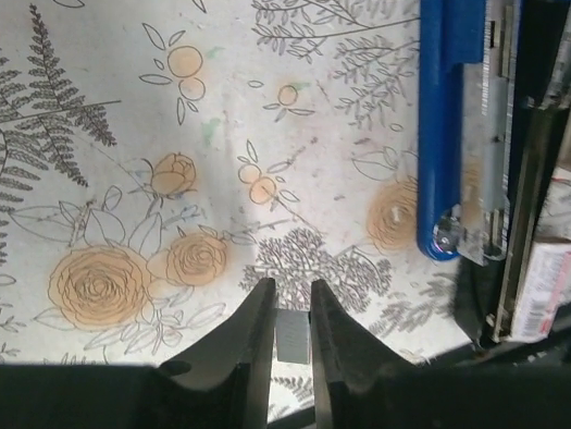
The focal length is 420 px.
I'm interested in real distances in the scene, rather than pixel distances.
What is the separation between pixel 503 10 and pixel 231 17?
10.8 cm

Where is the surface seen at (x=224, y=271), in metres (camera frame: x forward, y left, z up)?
(0.197, 0.028, -0.027)

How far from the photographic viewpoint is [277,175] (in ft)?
0.624

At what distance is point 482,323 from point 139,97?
0.213 m

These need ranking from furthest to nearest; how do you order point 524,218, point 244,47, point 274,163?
point 524,218, point 274,163, point 244,47

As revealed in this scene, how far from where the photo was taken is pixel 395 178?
21.1cm

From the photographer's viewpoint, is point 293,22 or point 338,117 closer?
point 293,22

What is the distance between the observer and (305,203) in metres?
0.199

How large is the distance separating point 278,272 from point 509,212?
4.79 inches

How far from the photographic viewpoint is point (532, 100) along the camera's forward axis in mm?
191

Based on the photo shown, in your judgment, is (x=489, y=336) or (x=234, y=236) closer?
(x=234, y=236)

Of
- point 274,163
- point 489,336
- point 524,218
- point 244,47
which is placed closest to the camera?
point 244,47

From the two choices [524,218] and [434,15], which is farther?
[524,218]

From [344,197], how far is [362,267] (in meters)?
0.042

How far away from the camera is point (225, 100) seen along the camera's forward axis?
0.172 metres

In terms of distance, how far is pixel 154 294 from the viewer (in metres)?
0.189

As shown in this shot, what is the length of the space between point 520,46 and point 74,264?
0.215 m

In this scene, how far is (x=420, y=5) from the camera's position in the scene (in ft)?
0.606

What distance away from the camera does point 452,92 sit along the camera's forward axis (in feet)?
0.626

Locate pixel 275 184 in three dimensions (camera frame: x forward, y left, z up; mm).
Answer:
(191, 4, 13)

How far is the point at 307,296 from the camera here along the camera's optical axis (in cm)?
21.8

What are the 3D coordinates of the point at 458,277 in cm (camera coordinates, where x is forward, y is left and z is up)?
(25.1, -10.5, -3.8)

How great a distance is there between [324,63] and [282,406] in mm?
185
